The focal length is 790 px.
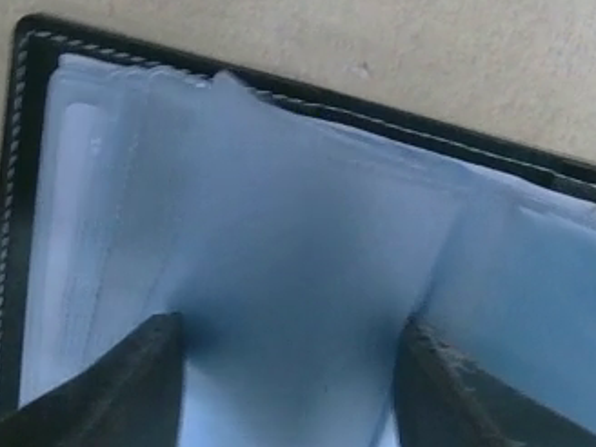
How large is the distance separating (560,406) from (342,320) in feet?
0.133

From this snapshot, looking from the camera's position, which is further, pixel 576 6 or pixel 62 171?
pixel 62 171

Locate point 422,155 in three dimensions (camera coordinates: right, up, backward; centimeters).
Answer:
(2.2, 1.2, -13.7)

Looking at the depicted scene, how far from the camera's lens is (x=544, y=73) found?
0.132m

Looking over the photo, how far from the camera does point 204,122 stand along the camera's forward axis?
13.9cm

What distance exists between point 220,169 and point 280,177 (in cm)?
1.1

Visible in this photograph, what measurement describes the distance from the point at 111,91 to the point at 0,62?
0.027 metres

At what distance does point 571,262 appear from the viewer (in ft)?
0.431

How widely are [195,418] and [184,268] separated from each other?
3.2 centimetres

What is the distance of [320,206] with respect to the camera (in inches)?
5.41

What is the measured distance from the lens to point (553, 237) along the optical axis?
0.433 ft

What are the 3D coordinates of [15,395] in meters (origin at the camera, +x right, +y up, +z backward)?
(-0.064, -0.039, -0.180)

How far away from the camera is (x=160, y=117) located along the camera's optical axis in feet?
0.464

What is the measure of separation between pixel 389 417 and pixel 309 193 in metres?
0.046

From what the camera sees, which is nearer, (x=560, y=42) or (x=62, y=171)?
(x=560, y=42)

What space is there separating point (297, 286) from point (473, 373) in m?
0.043

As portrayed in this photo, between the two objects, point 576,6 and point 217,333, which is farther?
point 217,333

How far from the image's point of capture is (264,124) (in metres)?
0.137

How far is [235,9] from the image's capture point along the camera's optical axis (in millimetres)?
139

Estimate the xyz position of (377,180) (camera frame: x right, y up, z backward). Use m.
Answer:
(0.013, 0.007, -0.135)

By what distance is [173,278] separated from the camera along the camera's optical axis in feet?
0.487
